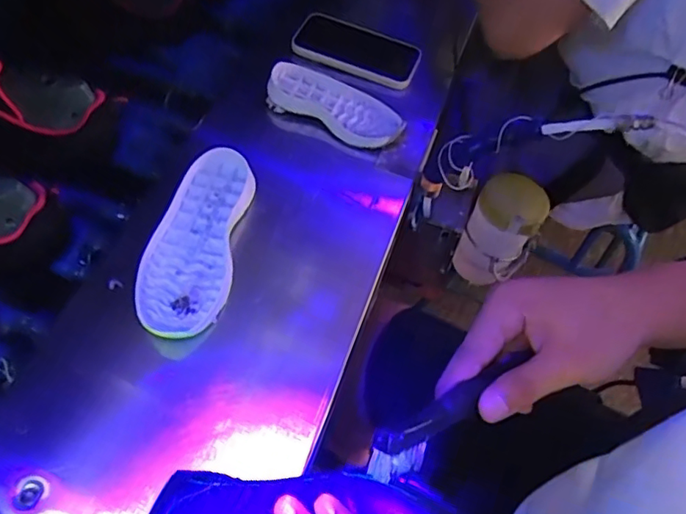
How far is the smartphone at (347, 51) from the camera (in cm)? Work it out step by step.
Edges: (297, 30), (415, 71)
Physical size parallel to the image plane ≈ 15.3 cm
Size in the image = √((415 - 297)² + (71 - 30)²) = 125 px
Focal length ≈ 560 px
Depth = focal length · physical size / size in the image = 560 · 15.3 / 125 = 68.5 cm
